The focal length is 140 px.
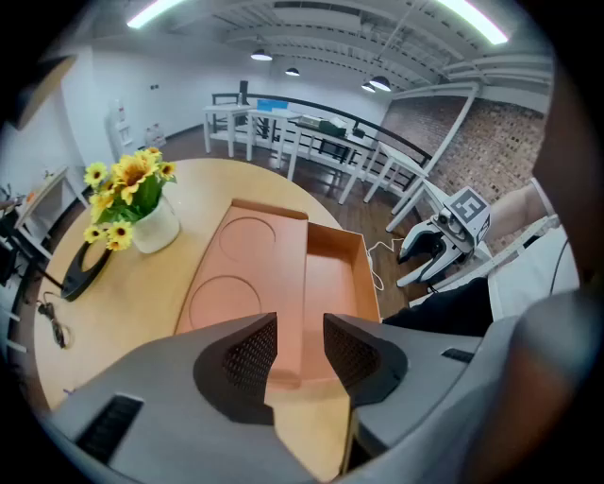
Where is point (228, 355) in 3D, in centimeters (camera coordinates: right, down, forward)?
(-3.5, 5.4, 5.1)

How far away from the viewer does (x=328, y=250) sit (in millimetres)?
333

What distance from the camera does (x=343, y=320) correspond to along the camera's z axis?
0.295 feet

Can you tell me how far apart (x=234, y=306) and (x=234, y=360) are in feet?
0.347

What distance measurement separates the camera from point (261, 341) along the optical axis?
0.081 m

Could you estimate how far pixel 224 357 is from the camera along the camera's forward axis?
0.048m

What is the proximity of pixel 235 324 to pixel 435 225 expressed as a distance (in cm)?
35.4

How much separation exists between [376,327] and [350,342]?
0.059 ft

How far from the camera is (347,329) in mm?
77

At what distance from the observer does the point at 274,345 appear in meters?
0.098

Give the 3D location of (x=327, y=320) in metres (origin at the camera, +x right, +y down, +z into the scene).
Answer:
(0.019, 0.061, 0.099)

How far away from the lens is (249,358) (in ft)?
0.219

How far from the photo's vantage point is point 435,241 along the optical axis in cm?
23.3

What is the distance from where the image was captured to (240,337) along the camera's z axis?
6.3cm

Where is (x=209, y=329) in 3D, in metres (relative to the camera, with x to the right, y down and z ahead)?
(-0.056, 0.053, 0.067)
